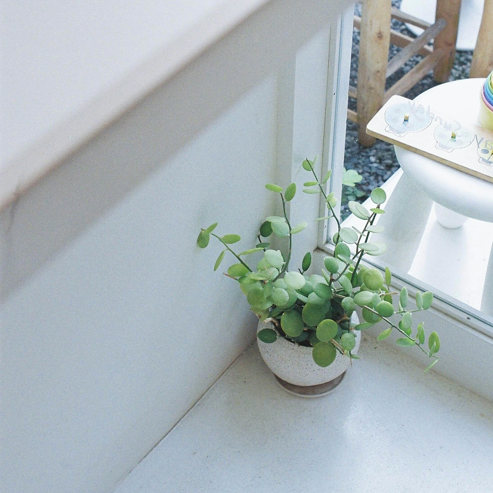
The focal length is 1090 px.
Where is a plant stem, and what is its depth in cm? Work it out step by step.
Pixel: (290, 232)
Endpoints: (281, 193), (287, 268)
Size in pixels = sqrt((287 - 281)**2 + (268 - 193)**2) = 75 px
Actual size ~ 9.7 cm
Distance from the camera = focal length * actual size / size in pixels = 1090 * 9.7 / 75 = 141.0 cm
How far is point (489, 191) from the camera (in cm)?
132.9
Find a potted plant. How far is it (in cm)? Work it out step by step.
Pixel: (322, 299)
Endpoints: (216, 224), (427, 369)
Size in pixels = sqrt((427 - 216)**2 + (369 - 224)**2) = 256 px
Actual size ~ 32.0 cm
Distance from the camera = focal length * actual size / size in pixels = 1090 * 32.0 / 256 = 136.2 cm
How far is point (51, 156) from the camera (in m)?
0.56
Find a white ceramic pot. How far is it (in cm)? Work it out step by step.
Pixel: (302, 364)
Endpoints: (260, 352), (342, 374)
Size in pixels = sqrt((342 - 260)**2 + (374 - 352)**2) = 85 px
Actual size ~ 11.2 cm
Distance from the camera = focal length * actual size / size in pixels = 1090 * 11.2 / 85 = 143.6 cm
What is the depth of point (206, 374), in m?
1.47
